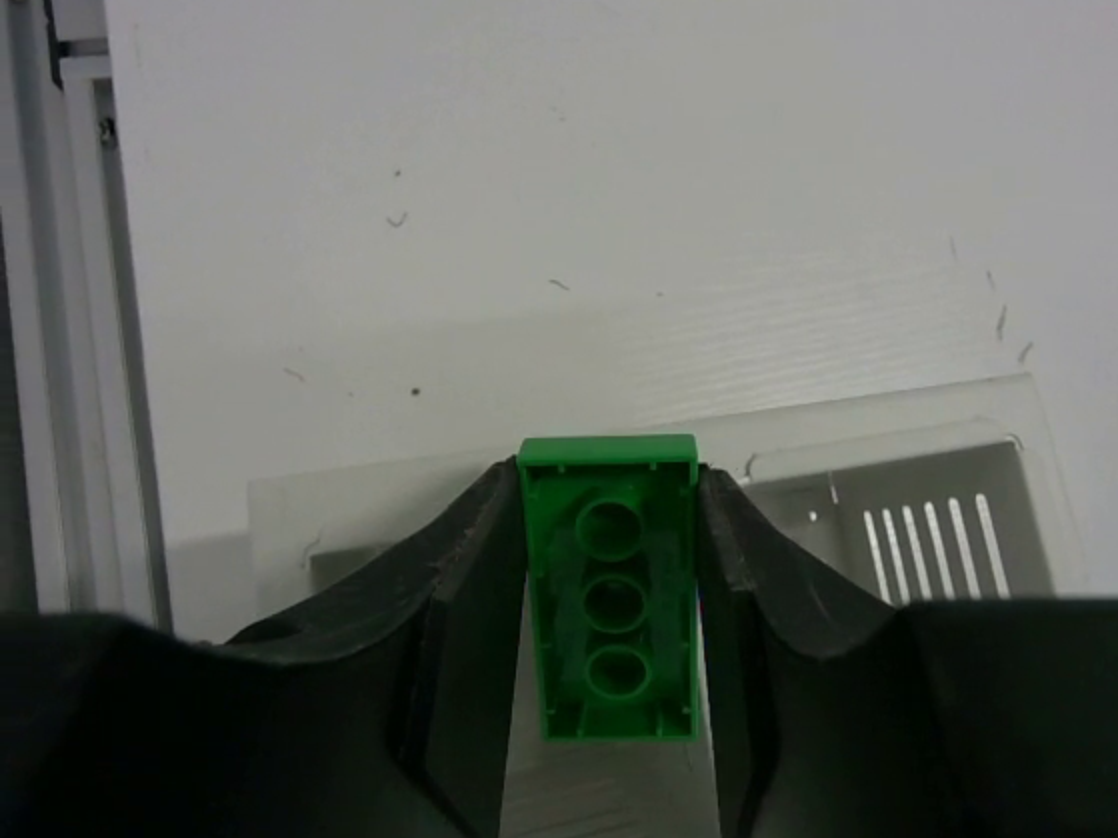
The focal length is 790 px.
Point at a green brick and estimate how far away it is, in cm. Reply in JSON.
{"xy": [607, 499], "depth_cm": 13.7}
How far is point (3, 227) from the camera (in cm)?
31.9
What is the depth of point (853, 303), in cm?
34.4
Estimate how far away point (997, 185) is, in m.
0.376
